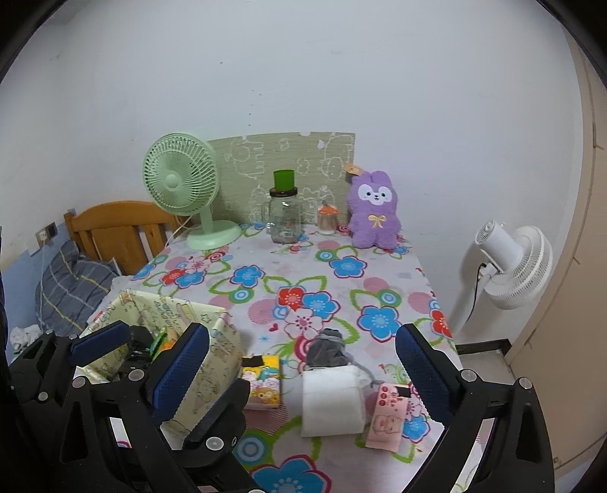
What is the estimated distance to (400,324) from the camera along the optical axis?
0.36 meters

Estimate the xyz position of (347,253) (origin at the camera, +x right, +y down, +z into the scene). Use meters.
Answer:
(0.113, -0.016, 0.568)

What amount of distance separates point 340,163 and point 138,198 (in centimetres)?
78.1

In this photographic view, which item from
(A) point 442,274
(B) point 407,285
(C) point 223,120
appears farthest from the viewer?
(A) point 442,274

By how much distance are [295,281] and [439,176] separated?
0.54 m

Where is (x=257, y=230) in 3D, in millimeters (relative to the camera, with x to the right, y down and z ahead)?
(-134, -92, 709)

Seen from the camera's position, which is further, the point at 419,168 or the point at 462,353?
the point at 462,353

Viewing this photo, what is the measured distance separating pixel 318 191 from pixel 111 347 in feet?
2.15

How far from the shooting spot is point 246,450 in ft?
0.64

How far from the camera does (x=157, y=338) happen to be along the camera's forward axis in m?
0.28

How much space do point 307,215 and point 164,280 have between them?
460mm

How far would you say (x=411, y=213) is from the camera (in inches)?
26.49

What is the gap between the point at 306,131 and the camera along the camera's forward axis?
1.951ft

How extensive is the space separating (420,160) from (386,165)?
11.1 centimetres

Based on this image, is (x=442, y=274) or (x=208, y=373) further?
(x=442, y=274)

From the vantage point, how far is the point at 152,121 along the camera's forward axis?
23.33 inches

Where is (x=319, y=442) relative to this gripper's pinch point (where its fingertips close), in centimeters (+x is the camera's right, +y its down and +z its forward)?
(2.0, 17.2, 7.8)

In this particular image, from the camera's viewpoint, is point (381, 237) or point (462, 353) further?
point (462, 353)

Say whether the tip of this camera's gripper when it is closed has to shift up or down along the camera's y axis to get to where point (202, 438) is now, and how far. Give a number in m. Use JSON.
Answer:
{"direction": "down", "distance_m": 0.034}

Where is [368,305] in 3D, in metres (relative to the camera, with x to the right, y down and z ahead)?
(0.120, 0.083, 0.405)

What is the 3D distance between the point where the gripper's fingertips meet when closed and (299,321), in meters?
0.26

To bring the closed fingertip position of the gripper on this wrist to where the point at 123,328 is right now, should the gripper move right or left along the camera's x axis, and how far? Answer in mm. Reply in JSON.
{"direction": "left", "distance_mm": 134}

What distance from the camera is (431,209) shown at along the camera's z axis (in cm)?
65.4

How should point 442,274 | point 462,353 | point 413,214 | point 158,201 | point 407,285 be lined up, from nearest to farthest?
point 407,285
point 158,201
point 413,214
point 442,274
point 462,353

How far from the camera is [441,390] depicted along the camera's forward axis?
6.3cm

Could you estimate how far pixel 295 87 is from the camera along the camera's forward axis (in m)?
0.53

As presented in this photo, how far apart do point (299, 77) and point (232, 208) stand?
47.0cm
